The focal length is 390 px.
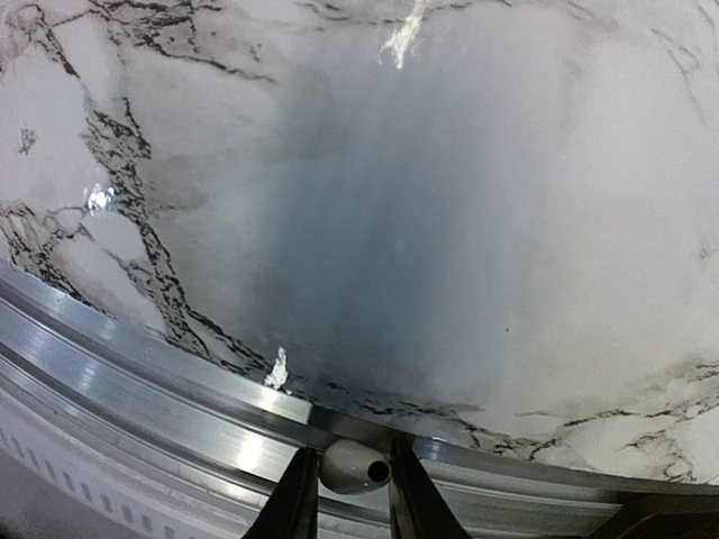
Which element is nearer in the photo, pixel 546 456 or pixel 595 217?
pixel 595 217

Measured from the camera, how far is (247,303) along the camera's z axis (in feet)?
0.241

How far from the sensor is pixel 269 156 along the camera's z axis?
2.47 inches

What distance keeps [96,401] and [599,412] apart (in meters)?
0.140

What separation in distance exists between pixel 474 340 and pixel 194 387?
67mm

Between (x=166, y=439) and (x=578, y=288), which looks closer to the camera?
(x=578, y=288)

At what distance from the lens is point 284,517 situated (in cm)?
6.2

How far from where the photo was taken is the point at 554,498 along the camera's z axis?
0.095 m

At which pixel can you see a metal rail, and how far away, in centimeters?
[169,393], 9.0 centimeters

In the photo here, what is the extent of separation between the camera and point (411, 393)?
7.8 cm

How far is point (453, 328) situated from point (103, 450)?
12.4 centimetres

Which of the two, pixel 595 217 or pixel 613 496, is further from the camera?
pixel 613 496

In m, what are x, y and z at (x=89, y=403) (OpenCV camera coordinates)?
(-0.082, 0.043, 0.098)

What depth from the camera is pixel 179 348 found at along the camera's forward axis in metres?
0.080

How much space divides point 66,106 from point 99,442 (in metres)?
0.108

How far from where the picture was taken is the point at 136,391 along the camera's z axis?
0.301 ft

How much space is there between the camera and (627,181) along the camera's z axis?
57 mm

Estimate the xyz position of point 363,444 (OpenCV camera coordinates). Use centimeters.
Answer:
(0.3, 4.4, 8.9)
